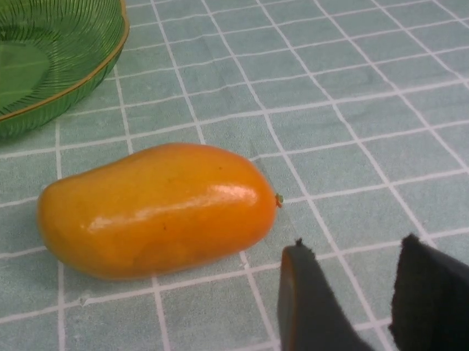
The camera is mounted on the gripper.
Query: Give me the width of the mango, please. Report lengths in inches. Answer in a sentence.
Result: The mango is roughly 2.5 in across.
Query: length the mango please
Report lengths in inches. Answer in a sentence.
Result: Based on the photo, the length of the mango is estimated at 4.4 in.
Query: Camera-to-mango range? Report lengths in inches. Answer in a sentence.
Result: Relative to the camera, the mango sits at a depth of 8.9 in.
